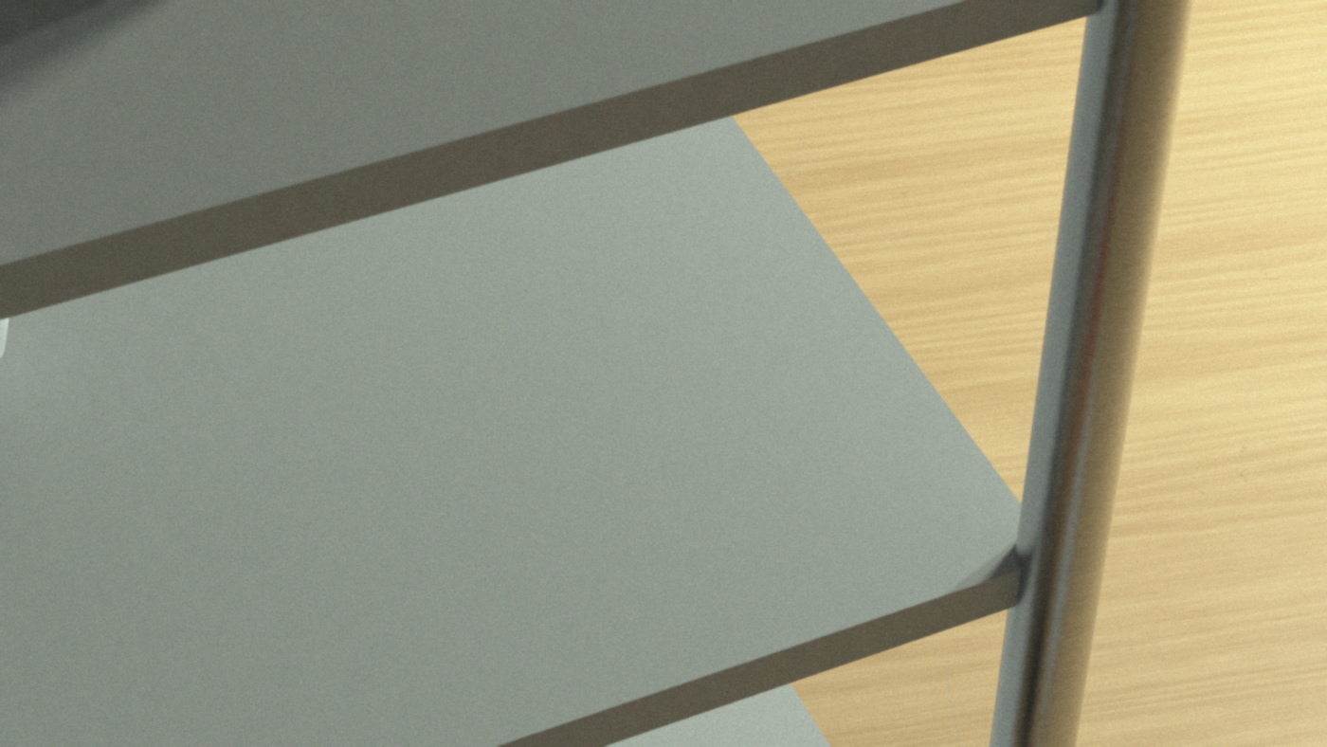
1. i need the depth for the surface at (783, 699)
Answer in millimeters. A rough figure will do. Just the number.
783
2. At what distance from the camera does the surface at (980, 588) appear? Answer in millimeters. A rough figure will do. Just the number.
622
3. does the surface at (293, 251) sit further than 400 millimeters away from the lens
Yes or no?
yes
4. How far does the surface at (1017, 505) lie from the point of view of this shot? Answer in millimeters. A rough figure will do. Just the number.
635
